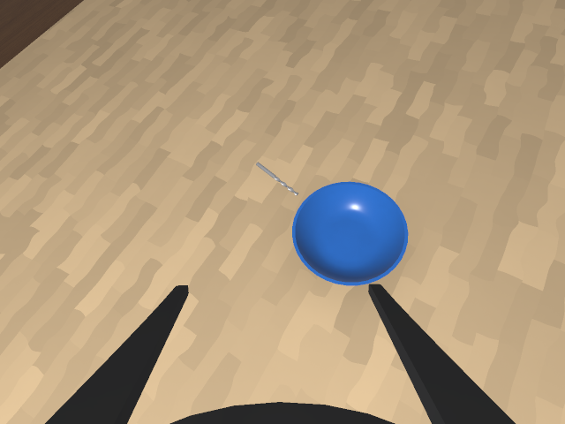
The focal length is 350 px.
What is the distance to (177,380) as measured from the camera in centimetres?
31.5

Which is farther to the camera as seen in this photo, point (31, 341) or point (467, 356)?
point (31, 341)

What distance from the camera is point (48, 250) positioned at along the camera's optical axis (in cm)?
39.9

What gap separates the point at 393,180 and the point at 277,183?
130mm

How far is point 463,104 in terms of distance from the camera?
16.54 inches

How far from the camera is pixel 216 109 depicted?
1.543 feet

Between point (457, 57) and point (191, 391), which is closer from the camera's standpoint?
point (191, 391)

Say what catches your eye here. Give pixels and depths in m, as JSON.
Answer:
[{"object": "bowl", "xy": [350, 233], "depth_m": 0.356}]

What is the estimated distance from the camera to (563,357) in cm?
28.5

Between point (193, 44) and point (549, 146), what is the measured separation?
0.500 metres

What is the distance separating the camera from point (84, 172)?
0.447 m

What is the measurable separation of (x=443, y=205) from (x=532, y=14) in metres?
0.340

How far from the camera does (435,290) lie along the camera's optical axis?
0.323 meters

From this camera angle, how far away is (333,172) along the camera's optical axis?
398 mm

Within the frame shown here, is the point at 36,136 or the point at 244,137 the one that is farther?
the point at 36,136

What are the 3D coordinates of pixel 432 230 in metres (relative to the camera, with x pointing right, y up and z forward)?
(0.152, -0.019, 0.350)

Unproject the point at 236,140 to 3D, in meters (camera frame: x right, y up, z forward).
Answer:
(-0.059, 0.090, 0.439)

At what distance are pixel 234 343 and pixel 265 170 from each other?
19.3 centimetres
